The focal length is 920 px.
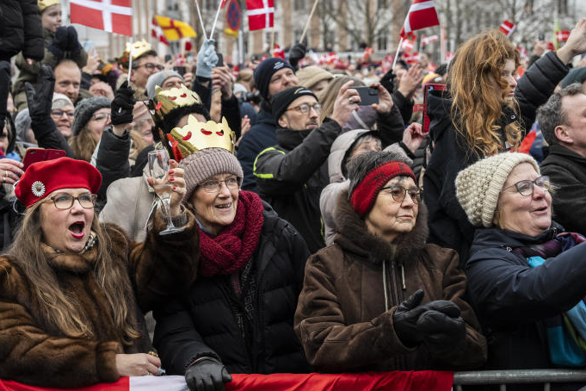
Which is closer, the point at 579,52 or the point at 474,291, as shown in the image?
the point at 474,291

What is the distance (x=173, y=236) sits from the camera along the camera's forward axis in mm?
3990

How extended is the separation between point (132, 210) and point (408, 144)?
1732mm

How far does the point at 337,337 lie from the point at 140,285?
37.8 inches

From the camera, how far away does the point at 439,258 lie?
13.6 ft

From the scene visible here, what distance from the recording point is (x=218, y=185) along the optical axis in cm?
441

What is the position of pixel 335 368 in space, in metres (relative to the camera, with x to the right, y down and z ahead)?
(0.18, 0.73, 3.92)

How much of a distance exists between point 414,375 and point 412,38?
21.1ft

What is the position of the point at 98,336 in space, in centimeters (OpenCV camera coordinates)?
(-83, 60, 396)

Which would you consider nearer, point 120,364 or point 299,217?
point 120,364

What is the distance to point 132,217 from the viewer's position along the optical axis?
16.3ft

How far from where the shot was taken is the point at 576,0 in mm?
67044

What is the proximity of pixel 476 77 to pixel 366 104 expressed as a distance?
1238mm

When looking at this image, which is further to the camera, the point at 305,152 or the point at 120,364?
the point at 305,152

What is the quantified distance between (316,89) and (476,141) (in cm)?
268

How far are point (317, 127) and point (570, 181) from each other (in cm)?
153

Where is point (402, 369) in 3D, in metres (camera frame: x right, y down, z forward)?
(0.48, 0.77, 4.06)

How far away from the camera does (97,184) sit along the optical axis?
4195mm

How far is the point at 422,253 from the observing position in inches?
163

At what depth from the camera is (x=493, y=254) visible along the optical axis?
408 centimetres

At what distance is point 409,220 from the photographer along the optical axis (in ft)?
13.5
